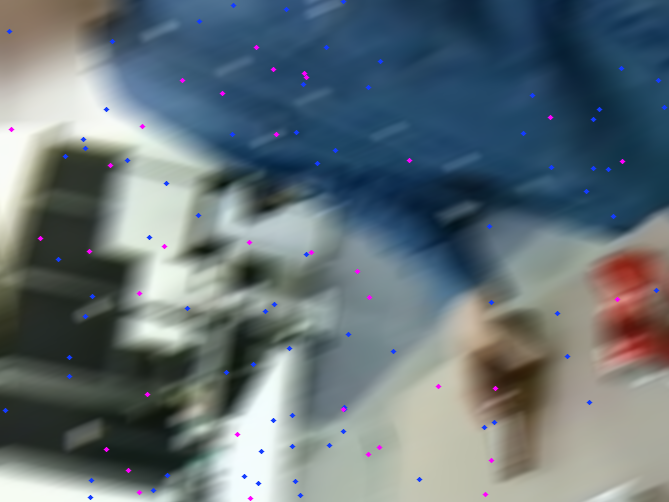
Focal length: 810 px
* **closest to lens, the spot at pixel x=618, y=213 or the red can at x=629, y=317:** The red can at x=629, y=317
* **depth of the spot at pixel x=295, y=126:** 33.7 inches
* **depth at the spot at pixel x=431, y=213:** 37.1 inches
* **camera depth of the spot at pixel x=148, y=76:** 32.8 inches
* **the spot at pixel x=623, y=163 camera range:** 31.0 inches
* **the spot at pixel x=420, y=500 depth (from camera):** 46.4 inches
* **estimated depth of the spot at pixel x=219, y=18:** 29.0 inches
